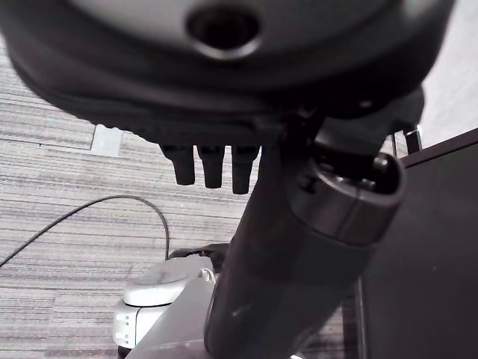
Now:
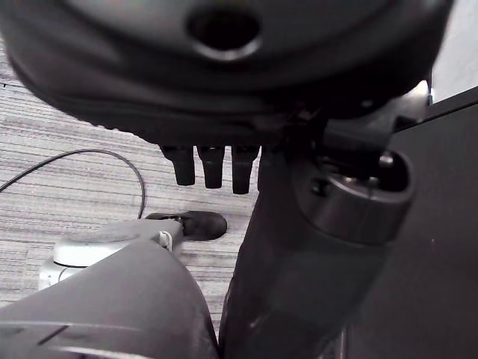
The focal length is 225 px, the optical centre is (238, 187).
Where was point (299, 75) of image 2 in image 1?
on the gripper
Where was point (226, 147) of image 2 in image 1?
on the gripper
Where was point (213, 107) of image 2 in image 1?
on the gripper
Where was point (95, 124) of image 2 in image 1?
on the gripper
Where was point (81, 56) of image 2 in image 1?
on the gripper
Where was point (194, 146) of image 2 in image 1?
on the gripper
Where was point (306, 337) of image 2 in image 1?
on the gripper
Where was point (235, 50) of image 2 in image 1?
on the gripper
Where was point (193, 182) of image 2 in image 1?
on the gripper
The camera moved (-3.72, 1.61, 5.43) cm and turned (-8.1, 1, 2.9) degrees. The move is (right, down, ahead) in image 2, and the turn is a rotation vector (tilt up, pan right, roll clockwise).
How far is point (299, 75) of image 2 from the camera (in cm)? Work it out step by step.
Match in image 1: it moves with the camera, so can't triangulate
Estimated depth: about 4.9 cm
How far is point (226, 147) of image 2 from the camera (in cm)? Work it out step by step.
Match in image 1: it moves with the camera, so can't triangulate
Estimated depth: about 10.3 cm
